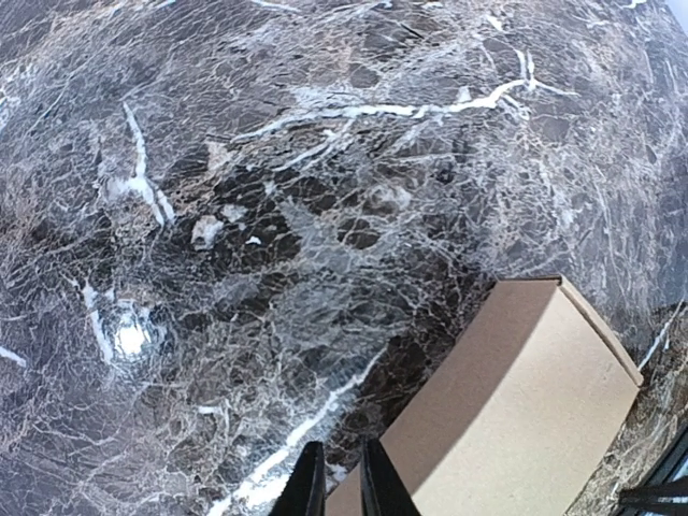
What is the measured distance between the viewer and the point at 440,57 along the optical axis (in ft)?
0.612

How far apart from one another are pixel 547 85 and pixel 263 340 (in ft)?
0.770

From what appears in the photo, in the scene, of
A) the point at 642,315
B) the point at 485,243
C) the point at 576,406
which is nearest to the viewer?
the point at 576,406

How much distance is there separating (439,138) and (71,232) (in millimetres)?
193

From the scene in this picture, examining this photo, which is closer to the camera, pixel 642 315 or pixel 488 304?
pixel 488 304

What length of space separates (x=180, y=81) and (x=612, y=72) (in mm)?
318

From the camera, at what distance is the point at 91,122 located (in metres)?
0.153

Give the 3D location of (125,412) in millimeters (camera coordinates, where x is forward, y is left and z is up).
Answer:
(147, 101, -73)

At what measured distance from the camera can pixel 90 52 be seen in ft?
0.506

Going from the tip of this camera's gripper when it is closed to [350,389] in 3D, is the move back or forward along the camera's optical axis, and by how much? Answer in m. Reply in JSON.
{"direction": "forward", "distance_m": 0.073}

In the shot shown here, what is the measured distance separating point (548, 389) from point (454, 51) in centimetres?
18.8

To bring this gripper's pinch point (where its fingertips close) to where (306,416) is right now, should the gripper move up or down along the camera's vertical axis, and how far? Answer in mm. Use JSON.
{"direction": "down", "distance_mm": 19}

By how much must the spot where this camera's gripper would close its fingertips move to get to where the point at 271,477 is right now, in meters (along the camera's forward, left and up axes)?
(0.064, 0.033, -0.052)

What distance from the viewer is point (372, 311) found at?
0.170 metres

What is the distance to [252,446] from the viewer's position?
0.156m

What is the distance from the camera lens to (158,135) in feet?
0.521

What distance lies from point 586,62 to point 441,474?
29.3 cm

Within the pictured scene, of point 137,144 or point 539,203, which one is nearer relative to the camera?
point 137,144

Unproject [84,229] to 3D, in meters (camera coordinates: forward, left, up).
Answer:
(0.150, 0.121, 0.014)

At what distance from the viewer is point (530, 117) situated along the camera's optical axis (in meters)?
0.194

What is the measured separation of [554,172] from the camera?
19.4 centimetres

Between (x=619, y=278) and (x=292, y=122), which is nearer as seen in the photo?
(x=292, y=122)

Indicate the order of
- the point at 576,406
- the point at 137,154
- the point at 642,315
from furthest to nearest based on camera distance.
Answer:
the point at 642,315 → the point at 137,154 → the point at 576,406

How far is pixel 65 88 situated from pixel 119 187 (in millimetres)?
76

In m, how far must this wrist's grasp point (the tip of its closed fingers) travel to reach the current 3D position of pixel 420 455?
0.054

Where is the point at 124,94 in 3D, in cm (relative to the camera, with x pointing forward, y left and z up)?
(15.7, 10.9, 8.6)

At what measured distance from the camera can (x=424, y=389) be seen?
0.166m
